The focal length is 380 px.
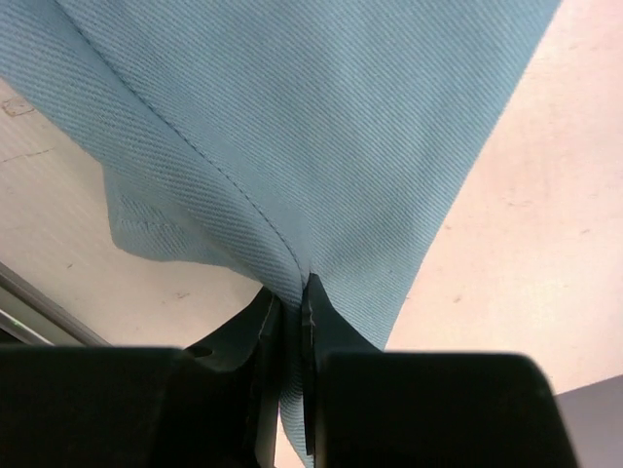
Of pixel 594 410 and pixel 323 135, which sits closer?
pixel 323 135

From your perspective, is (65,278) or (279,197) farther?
(65,278)

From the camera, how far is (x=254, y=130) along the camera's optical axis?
12.9 centimetres

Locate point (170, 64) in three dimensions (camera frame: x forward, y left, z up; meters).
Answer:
(0.115, 0.043, 0.053)

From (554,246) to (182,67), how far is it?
17.9 cm

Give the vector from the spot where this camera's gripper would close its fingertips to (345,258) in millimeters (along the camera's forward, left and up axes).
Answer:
(12, -20, 9)

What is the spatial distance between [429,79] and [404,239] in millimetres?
64

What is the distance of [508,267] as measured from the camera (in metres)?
0.187

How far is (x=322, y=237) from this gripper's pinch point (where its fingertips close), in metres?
0.021

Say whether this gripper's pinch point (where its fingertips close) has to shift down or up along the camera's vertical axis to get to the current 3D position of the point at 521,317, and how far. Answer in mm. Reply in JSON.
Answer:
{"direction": "down", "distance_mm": 27}

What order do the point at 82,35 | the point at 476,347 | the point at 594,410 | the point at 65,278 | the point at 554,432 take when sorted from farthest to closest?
the point at 594,410
the point at 476,347
the point at 65,278
the point at 82,35
the point at 554,432

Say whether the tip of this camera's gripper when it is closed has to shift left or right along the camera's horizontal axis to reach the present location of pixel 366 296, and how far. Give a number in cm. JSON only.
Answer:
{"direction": "right", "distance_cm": 3.1}

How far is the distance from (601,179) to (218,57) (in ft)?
0.530

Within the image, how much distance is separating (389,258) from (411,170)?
0.042 metres

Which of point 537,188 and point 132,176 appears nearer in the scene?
point 132,176

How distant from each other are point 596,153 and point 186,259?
170mm

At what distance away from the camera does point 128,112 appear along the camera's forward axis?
0.370 ft

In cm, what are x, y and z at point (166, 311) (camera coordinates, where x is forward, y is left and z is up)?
(17.8, 6.8, -3.4)

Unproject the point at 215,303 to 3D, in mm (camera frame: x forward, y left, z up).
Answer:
(179, 45, -30)

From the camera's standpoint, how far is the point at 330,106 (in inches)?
4.97

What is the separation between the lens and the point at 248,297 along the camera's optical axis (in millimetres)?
179

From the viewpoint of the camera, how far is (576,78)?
0.434ft

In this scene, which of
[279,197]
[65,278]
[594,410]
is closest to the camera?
[279,197]

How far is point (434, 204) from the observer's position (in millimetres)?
153

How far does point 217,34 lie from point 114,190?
0.063 metres

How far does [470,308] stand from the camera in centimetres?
20.4

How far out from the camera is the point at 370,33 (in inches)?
4.51
